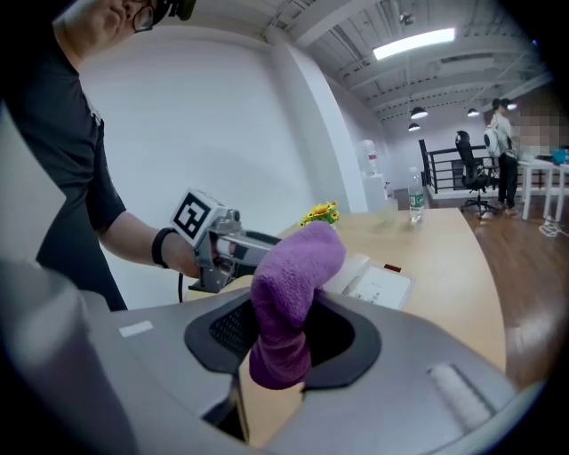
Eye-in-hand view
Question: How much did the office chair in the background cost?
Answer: Can't tell from the photo.

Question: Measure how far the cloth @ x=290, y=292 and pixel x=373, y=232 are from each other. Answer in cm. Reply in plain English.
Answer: 59.7 cm

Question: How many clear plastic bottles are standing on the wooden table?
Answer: One bottle.

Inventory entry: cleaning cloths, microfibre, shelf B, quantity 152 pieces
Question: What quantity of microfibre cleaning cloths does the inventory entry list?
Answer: The entry lists 152 pieces.

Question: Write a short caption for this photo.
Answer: Gripper holding a purple cloth

